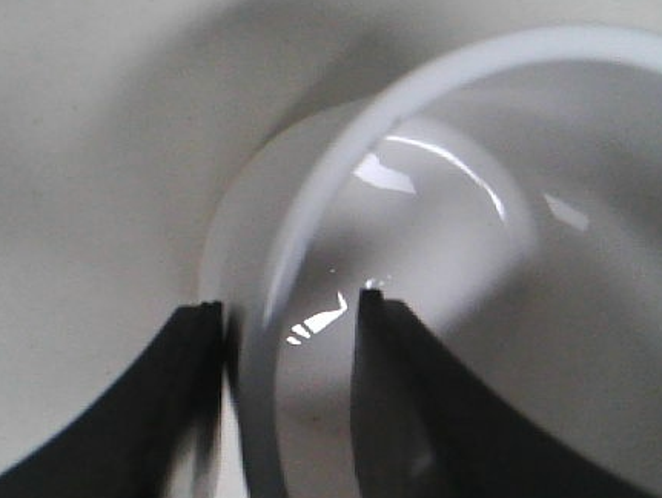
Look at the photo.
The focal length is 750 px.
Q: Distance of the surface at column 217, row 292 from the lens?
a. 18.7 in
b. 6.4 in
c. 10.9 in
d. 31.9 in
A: b.
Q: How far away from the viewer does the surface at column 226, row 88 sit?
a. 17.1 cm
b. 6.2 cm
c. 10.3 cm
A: a.
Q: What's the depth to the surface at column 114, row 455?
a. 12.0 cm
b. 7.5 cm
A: b.
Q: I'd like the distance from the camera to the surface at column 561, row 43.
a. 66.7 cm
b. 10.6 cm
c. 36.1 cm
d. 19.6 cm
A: b.
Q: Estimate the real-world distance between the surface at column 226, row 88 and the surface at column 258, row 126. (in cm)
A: 1.2 cm
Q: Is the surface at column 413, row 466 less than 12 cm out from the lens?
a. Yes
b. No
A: a.
